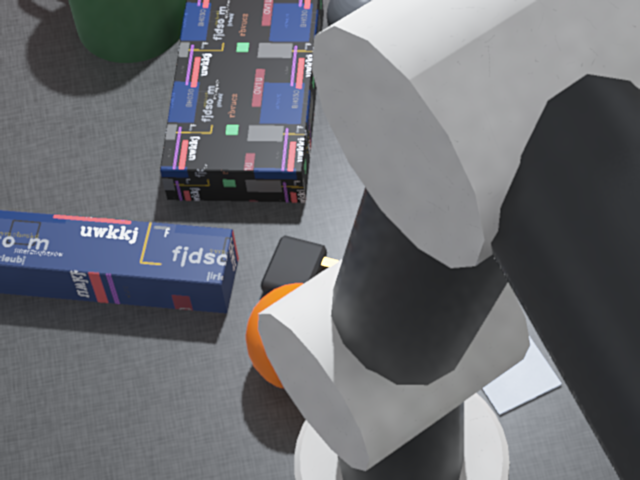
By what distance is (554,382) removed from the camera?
1.094 meters

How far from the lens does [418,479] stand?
0.978 meters

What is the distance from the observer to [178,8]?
126.7 cm

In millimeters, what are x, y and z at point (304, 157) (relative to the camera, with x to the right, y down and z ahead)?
(-11, -58, 1176)

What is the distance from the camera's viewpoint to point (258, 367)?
3.540ft

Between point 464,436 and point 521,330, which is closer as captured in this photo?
point 521,330

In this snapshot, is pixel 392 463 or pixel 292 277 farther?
pixel 292 277

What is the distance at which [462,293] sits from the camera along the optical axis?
2.411ft

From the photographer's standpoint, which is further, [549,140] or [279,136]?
[279,136]

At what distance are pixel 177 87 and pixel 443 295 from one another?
1.707ft

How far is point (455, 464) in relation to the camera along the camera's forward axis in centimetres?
99.9

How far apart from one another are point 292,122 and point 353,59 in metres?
0.597

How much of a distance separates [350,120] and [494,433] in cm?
45.6

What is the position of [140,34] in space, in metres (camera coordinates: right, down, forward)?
(-0.134, -0.154, 1.254)

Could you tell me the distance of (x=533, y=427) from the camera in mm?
1079

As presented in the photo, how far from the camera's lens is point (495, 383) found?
1.097 metres
